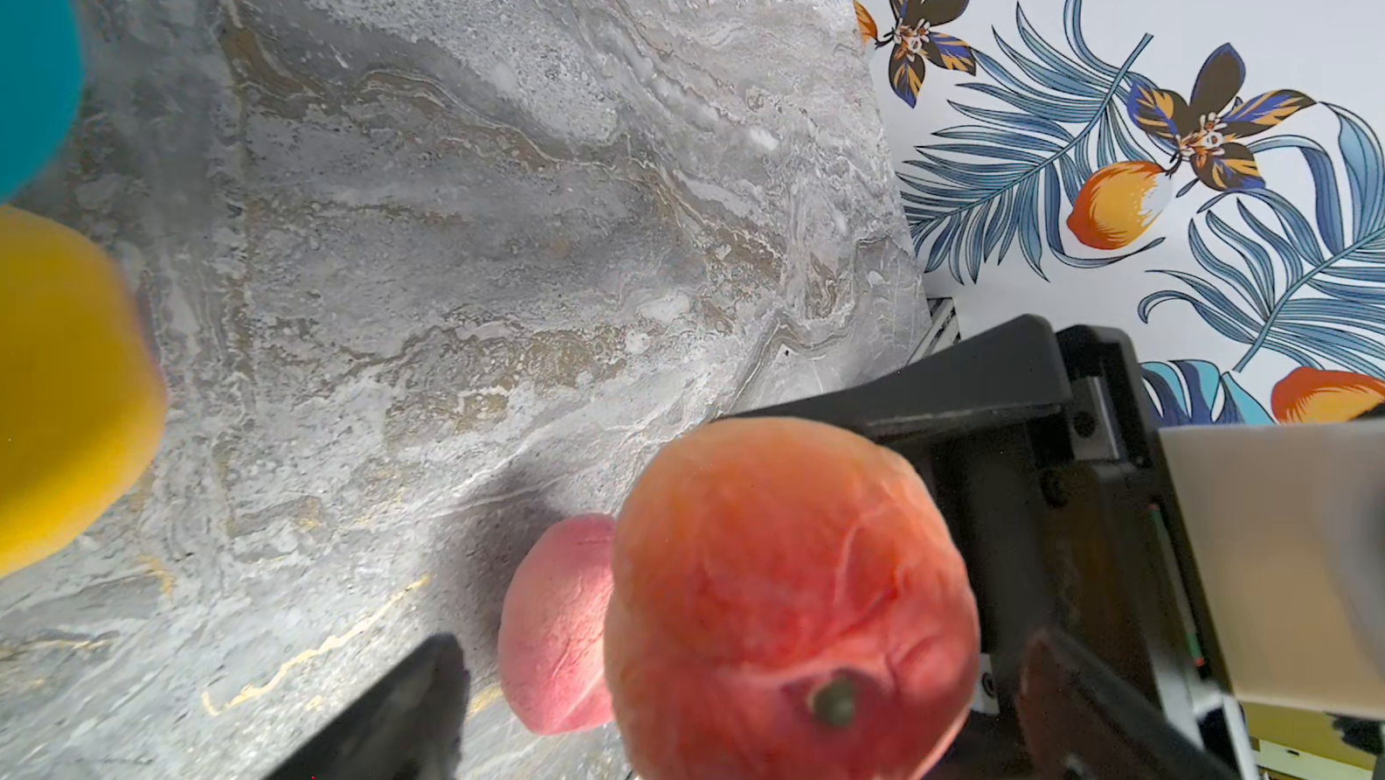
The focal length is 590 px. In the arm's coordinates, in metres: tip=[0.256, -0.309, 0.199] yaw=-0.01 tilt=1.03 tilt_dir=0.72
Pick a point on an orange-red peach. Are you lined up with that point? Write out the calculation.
Orange-red peach: at (786, 637)
Spot straight below the gripper: (750, 669)
Offset right in the picture ≈ -0.005 m (measured in the arm's xy plane; from this camera angle, the point appears right of the landing spot)
Offset up in the picture ≈ 0.008 m
Picture right, in the arm's axes = (cos(yaw), sin(yaw)) = (cos(-0.01), sin(-0.01)) = (1.000, -0.010)
Picture up, in the arm's axes = (-sin(yaw), cos(yaw)) = (0.010, 1.000)
Move = offset right * picture right + offset up * picture up = -0.005 * (1.000, -0.010) + 0.008 * (0.010, 1.000) = (-0.005, 0.008) m
Target = tip + move = (0.256, -0.309) + (-0.005, 0.008) = (0.251, -0.301) m
Length of the move = sqrt((-0.005)^2 + 0.008^2) = 0.009 m
Lined up (within 0.02 m)? 0.009 < 0.02, so yes
